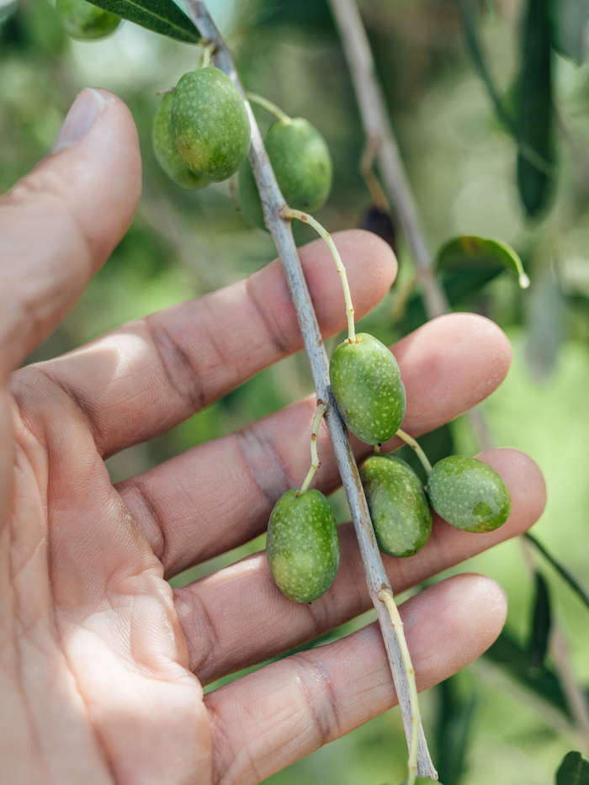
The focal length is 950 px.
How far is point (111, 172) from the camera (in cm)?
17.4
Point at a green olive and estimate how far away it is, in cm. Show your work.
Location: (210, 124)
Opposite edges: (200, 69), (220, 181)
Size in pixels = √((220 − 200)² + (181 − 69)²) = 114 px
Real size ≈ 2.1 cm
Depth = focal length × real size ÷ size in pixels = 950 × 2.1 ÷ 114 = 17.5 cm
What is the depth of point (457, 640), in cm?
19.7
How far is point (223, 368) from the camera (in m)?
0.22
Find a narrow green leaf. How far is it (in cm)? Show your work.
Location: (544, 322)
Opposite edges: (540, 380), (549, 264)
Size in pixels = √((549 − 540)² + (380 − 264)²) = 116 px
Real size ≈ 3.2 cm
Depth = focal length × real size ÷ size in pixels = 950 × 3.2 ÷ 116 = 26.2 cm
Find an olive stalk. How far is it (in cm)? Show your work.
Location: (336, 259)
Opposite edges: (290, 207), (354, 342)
Size in pixels = √((354 − 290)² + (342 − 207)²) = 149 px
Real size ≈ 2.8 cm
Depth = focal length × real size ÷ size in pixels = 950 × 2.8 ÷ 149 = 17.9 cm
